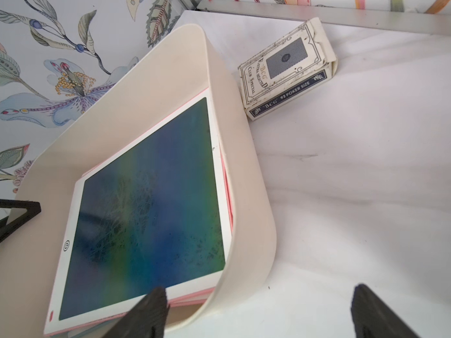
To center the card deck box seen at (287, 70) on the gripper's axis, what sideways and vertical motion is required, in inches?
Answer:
Right: 1.1 in and up: 3.2 in
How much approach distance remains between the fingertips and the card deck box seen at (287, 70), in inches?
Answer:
6.9 in
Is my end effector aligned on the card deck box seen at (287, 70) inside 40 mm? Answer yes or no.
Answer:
No
